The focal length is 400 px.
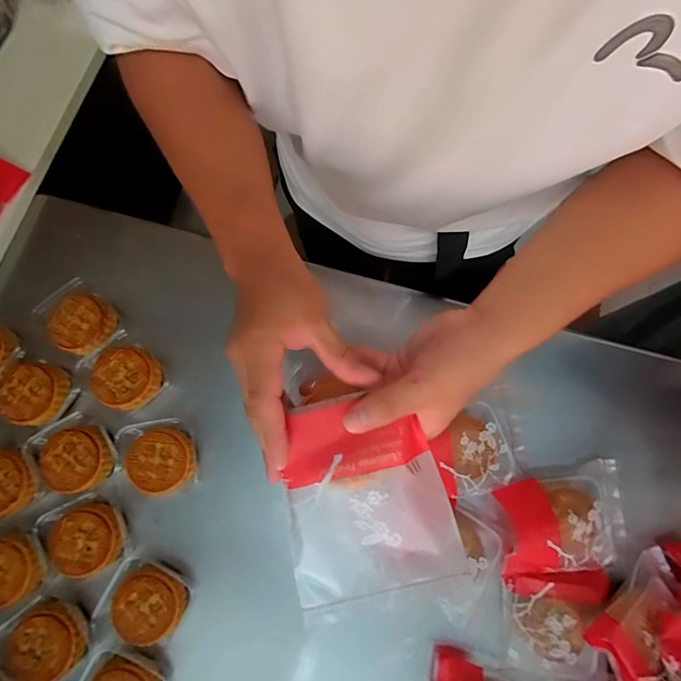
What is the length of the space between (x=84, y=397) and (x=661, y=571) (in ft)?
2.083

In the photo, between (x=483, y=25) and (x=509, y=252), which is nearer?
(x=483, y=25)

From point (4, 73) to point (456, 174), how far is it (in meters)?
0.640

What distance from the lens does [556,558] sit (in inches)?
15.13

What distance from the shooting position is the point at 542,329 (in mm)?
266

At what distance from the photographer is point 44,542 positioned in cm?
42.2

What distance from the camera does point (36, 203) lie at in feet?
1.732

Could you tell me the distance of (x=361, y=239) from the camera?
19.51 inches

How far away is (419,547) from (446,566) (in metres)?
0.021

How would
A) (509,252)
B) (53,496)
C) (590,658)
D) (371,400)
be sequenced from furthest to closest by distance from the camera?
1. (509,252)
2. (53,496)
3. (590,658)
4. (371,400)

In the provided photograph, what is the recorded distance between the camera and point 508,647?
0.386m

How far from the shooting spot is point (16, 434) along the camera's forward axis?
0.512 m

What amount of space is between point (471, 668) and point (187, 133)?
0.540 m

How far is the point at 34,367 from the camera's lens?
448 millimetres

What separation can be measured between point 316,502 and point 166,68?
0.326m

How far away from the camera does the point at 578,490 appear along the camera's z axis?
405mm

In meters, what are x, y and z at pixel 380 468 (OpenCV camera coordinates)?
(0.026, 0.082, 0.255)

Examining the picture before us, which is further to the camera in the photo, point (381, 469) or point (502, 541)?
point (502, 541)

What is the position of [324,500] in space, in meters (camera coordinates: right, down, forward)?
(-0.010, 0.103, 0.259)

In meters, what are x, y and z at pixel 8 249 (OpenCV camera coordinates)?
(-0.411, -0.112, 0.513)

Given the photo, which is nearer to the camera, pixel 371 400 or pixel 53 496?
pixel 371 400

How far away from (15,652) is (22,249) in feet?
1.472

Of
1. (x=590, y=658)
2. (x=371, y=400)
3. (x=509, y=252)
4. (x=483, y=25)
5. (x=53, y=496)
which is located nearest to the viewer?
(x=483, y=25)
